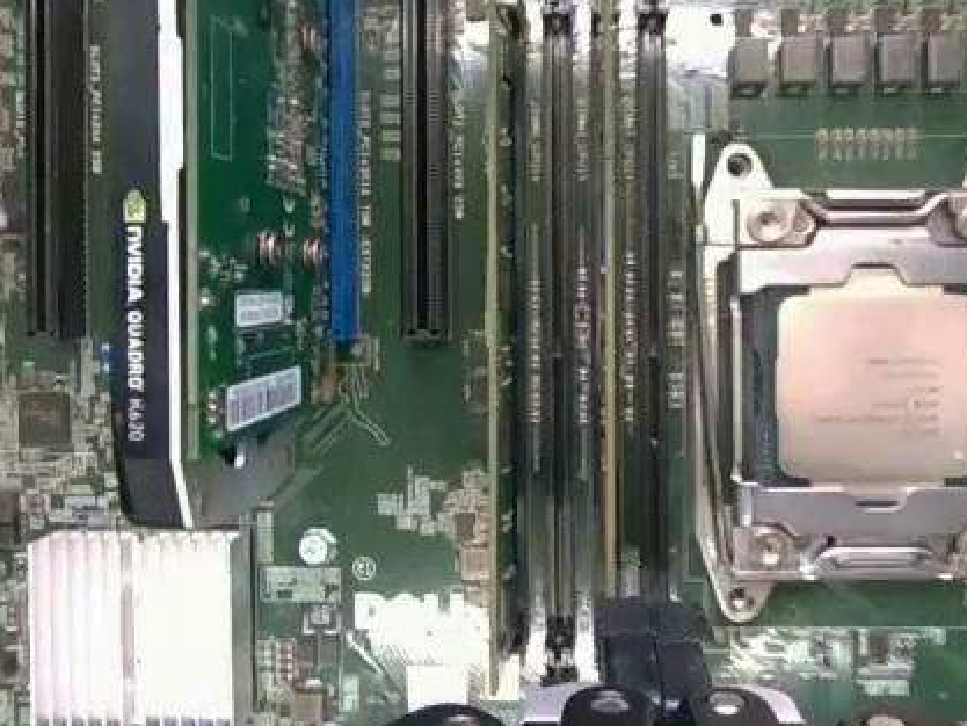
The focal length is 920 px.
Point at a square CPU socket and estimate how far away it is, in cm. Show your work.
Position in the image: (882, 356)
Edges: (878, 270), (878, 483)
Span in pixels = 483 − 270 = 213 px
Physical span ≈ 4.5 cm
Depth = focal length × physical span / span in pixels = 920 × 4.5 / 213 = 19.4 cm
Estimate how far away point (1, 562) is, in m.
0.203
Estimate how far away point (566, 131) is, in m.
0.199
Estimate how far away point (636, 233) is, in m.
0.199
